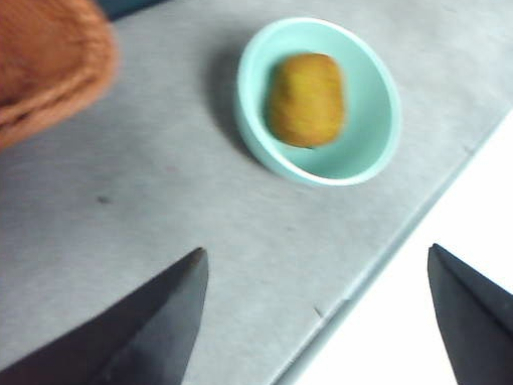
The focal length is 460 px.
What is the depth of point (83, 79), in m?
0.228
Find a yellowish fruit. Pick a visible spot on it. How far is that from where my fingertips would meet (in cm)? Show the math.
Where the fingertips would meet: pixel (323, 258), depth ≈ 12.3 cm
Yellowish fruit: pixel (307, 99), depth ≈ 31.6 cm
Forward = object depth - fingertip depth = 31.6 - 12.3 = 19.3 cm
Right of the fingertips ≈ -0.9 cm
Down from the fingertips ≈ -6.4 cm
Distance = √(forward² + right² + down²) = √(19.3² + (-0.9)² + (-6.4)²) = 20.4 cm
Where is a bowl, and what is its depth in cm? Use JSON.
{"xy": [377, 123], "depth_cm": 33.6}
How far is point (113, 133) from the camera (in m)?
0.286
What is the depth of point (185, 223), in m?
0.291
